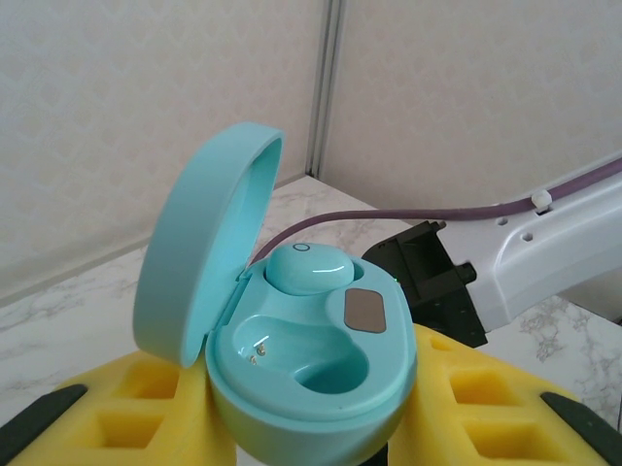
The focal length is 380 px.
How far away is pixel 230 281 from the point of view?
3.36 inches

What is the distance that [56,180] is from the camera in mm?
536

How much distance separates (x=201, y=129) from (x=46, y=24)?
280 millimetres

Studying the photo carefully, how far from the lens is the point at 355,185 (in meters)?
0.969

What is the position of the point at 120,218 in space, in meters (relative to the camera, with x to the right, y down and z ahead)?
(-0.320, -0.024, 0.648)

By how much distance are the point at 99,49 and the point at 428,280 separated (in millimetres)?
521

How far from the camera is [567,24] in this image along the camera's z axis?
0.584 m

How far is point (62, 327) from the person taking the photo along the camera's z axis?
1.659 feet

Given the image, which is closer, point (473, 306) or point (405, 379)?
point (405, 379)

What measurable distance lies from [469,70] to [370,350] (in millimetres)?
761

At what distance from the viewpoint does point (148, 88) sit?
22.83 inches

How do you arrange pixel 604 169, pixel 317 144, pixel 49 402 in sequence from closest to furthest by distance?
pixel 49 402 < pixel 604 169 < pixel 317 144

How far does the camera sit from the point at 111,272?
0.602 metres

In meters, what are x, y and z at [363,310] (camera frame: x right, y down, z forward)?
(0.012, 0.016, 0.081)

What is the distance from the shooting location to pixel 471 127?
733 mm

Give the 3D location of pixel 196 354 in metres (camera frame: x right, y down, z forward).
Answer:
(-0.020, 0.022, 0.067)

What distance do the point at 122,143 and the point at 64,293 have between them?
24.2 cm

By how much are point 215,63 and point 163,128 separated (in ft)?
0.474

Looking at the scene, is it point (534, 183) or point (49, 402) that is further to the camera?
point (534, 183)

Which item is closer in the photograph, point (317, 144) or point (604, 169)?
point (604, 169)

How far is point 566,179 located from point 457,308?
9.9cm

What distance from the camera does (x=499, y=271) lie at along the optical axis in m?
0.214

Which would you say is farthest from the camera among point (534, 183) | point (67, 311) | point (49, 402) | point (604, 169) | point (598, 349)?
point (534, 183)
